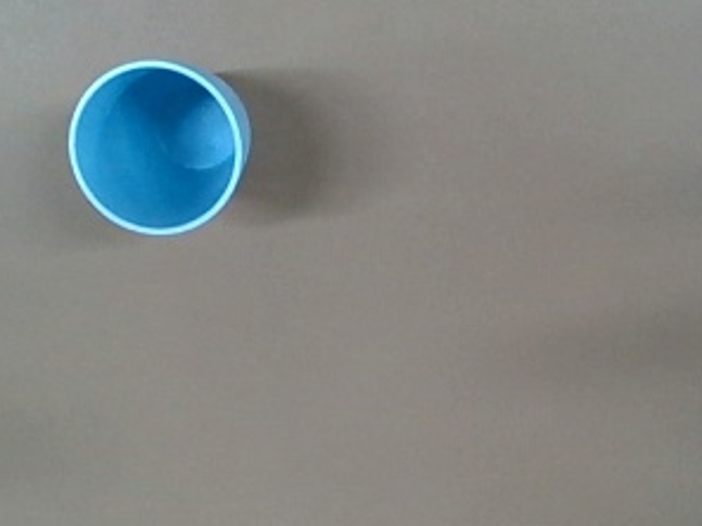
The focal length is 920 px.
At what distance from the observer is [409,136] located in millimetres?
515

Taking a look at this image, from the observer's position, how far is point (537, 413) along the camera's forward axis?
0.553 m

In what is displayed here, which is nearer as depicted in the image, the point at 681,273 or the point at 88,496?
the point at 681,273

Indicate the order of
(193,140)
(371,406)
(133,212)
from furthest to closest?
1. (371,406)
2. (193,140)
3. (133,212)

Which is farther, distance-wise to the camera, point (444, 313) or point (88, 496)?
point (88, 496)

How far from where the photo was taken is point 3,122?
51.9cm

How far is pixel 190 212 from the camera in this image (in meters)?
0.448

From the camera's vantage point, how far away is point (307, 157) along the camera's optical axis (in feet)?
1.703

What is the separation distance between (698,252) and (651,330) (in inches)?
2.08

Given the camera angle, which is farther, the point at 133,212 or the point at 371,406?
the point at 371,406

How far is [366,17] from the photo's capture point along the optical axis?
0.499m

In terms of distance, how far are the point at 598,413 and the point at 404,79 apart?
231mm

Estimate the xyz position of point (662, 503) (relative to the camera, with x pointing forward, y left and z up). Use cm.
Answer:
(56.6, -19.4, -15.0)

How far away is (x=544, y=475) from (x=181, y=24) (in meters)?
0.341

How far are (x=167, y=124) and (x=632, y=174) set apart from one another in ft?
0.856

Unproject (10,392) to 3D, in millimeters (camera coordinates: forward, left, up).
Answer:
(560, 209, -79)

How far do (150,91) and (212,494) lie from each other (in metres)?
0.253

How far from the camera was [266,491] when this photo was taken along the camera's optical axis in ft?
1.875

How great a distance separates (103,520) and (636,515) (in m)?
0.337

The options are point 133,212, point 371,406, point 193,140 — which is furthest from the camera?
point 371,406

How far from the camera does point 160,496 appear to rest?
57.4 centimetres

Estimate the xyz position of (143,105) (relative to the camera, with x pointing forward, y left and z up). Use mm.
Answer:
(487, 109, 83)

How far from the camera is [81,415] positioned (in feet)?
1.844
